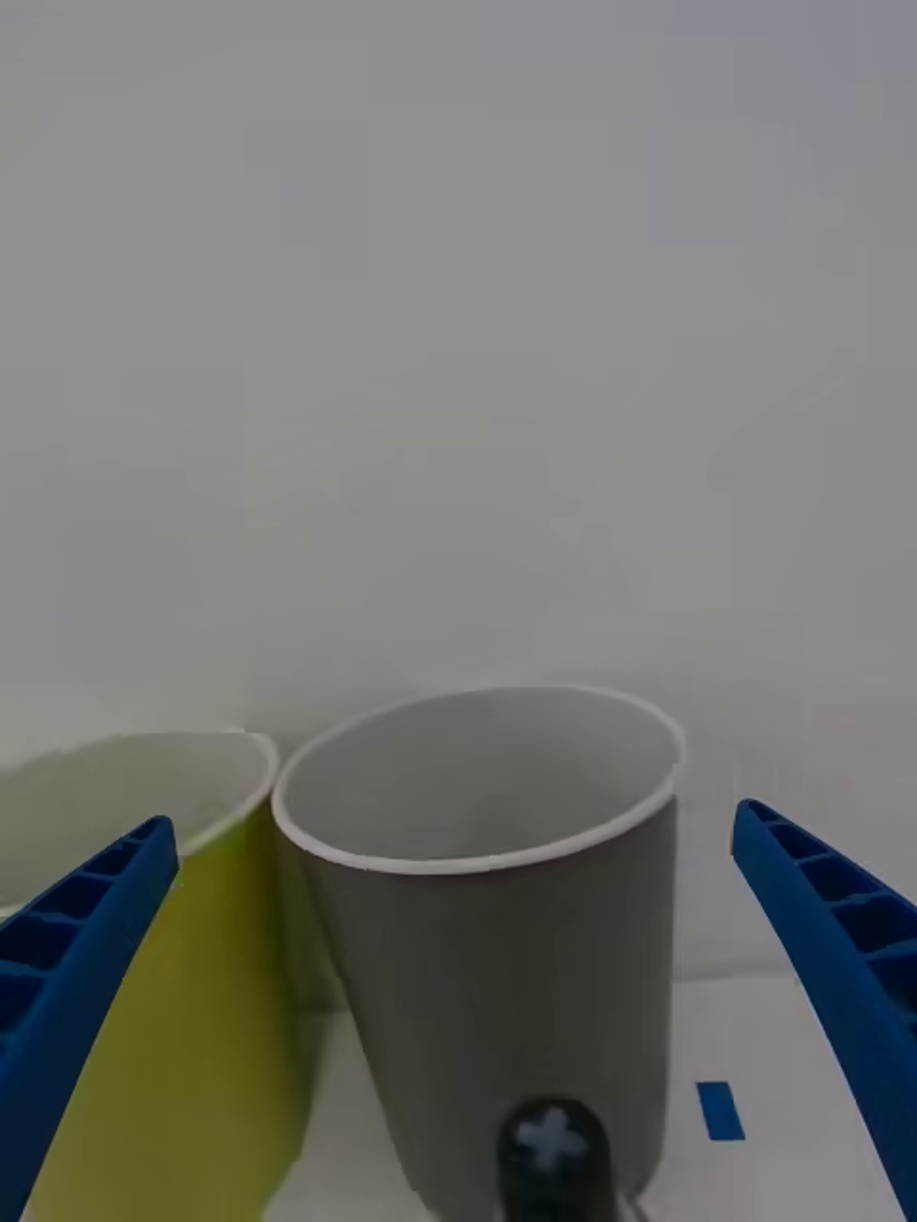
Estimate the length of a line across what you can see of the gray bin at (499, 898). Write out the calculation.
Actual span ≈ 16.4 cm
Edges: (331, 954), (671, 954)
Apparent span = 671 - 331 = 340 px
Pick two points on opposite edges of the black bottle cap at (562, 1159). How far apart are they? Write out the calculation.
Actual span ≈ 2.9 cm
Edges: (497, 1159), (610, 1159)
Apparent span = 610 - 497 = 113 px
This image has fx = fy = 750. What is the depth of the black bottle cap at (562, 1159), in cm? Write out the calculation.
Depth = focal length * actual span / apparent span = 750 * 2.9 / 113 = 19.2 cm
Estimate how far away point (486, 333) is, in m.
0.411
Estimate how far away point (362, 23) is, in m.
0.380
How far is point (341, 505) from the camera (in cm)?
43.3
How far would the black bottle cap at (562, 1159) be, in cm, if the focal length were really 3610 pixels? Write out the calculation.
Depth = focal length * actual span / apparent span = 3610 * 2.9 / 113 = 92.6 cm
